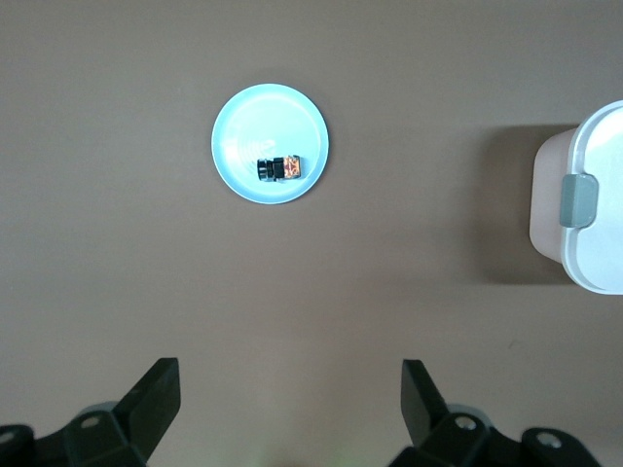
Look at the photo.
* **the surface at (x=254, y=99) distance to camera:** 23 inches.
* **camera-nearest of the surface at (x=576, y=418) and the surface at (x=158, y=440):** The surface at (x=158, y=440).
* **the surface at (x=353, y=276) depth (from camera):** 25 inches.
* **the surface at (x=88, y=183) distance from viewpoint:** 25 inches.
* **line length the surface at (x=576, y=418) to the surface at (x=353, y=276):** 19 inches.
* **the surface at (x=352, y=41) / the surface at (x=91, y=118) distance:** 17 inches.
